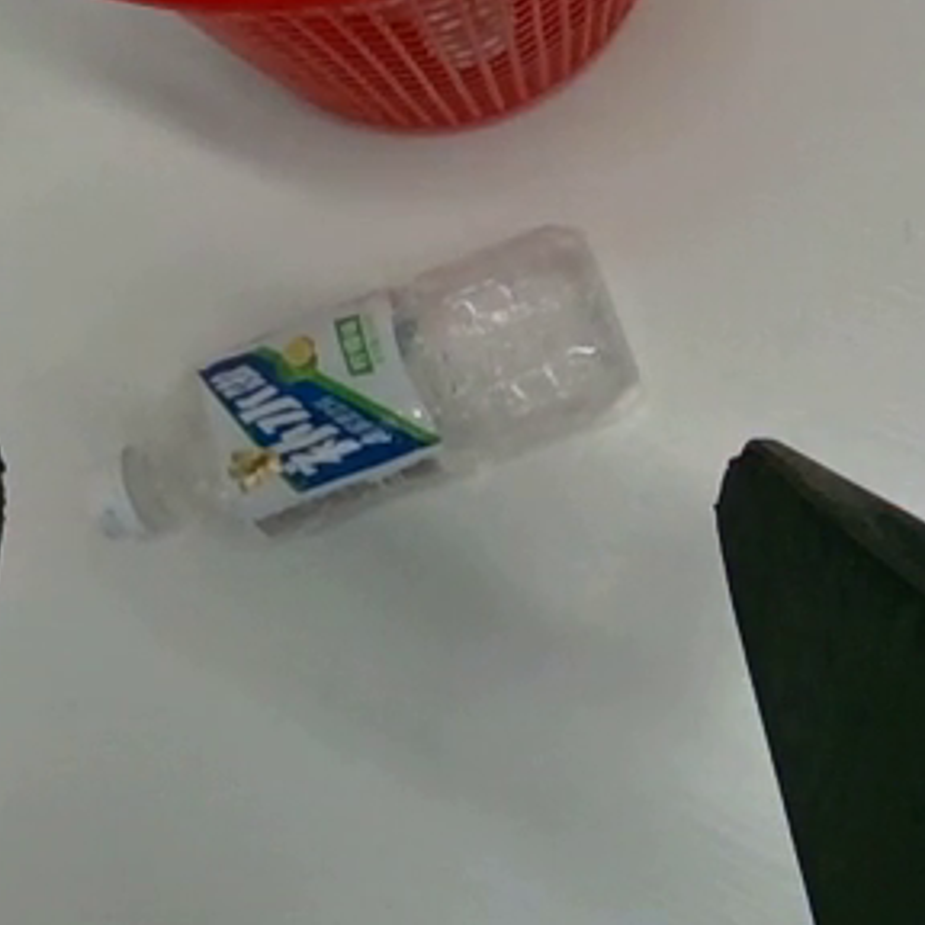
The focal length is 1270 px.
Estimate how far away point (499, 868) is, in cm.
43.3
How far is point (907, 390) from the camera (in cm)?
43.7
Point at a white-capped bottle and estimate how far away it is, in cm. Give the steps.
Pixel: (470, 364)
Opposite edges: (104, 501), (612, 310)
Span in pixels = √((612 − 104)² + (501 − 310)²) = 543 px
Real span ≈ 18.8 cm
Depth = focal length × real span ÷ span in pixels = 1270 × 18.8 ÷ 543 = 44.0 cm
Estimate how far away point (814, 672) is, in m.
0.118
